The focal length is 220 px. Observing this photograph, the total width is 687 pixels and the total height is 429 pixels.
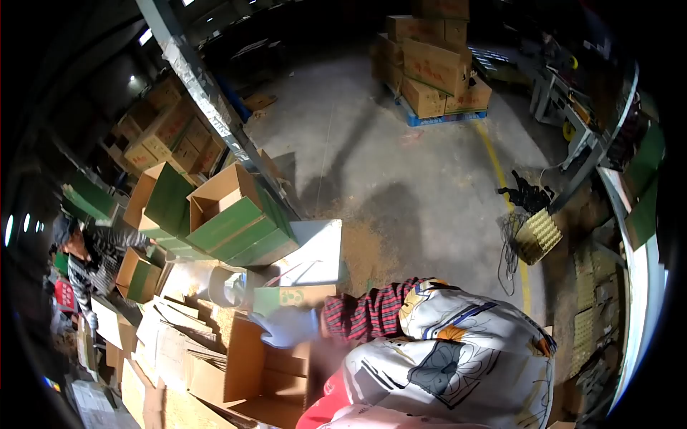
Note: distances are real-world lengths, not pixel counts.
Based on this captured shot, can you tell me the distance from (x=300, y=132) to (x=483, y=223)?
2.084 meters

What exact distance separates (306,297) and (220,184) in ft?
1.518

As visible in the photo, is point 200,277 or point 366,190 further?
point 366,190

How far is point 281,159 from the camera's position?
222.1 centimetres

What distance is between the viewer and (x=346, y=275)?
3.369ft

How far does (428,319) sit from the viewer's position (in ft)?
0.760

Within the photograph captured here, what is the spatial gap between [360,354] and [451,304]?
6.01 inches

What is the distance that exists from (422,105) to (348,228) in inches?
53.77

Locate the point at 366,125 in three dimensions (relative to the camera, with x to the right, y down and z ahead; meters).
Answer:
(0.294, -0.952, 2.196)

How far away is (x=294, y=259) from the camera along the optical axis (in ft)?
2.712

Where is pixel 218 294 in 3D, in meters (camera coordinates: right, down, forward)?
(-0.458, 0.305, 0.701)

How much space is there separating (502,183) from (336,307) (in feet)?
6.353

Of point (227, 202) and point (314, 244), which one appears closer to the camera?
point (227, 202)

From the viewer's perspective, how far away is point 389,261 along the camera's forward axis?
1.502m

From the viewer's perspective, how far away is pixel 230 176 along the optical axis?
2.161ft

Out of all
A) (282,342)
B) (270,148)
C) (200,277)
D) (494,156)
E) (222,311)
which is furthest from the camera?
(270,148)

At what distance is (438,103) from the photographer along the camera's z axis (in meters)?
1.772

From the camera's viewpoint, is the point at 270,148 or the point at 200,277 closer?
the point at 200,277

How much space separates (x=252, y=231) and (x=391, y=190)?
132.9cm

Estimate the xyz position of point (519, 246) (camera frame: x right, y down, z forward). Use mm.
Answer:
(1408, 251, 1273)

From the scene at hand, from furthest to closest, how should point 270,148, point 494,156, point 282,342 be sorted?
point 270,148 > point 494,156 > point 282,342

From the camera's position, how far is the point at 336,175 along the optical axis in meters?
1.969

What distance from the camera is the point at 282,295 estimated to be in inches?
24.21
